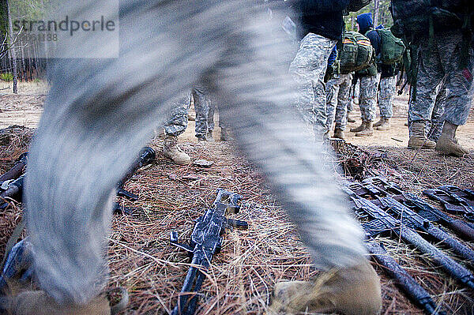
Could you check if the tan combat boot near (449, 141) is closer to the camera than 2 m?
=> Nope
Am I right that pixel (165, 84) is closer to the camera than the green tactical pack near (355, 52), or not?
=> Yep
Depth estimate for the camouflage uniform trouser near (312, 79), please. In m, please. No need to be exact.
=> It's about 2.9 m away.
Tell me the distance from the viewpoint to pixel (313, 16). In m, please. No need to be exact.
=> 2.9 m, roughly.
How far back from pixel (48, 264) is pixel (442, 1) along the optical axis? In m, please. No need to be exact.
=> Depth difference is 1.9 m.
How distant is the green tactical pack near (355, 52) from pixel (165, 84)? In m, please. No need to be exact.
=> Best guess: 3.6 m.
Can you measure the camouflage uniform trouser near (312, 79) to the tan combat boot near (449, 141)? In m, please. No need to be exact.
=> Estimated: 1.6 m.
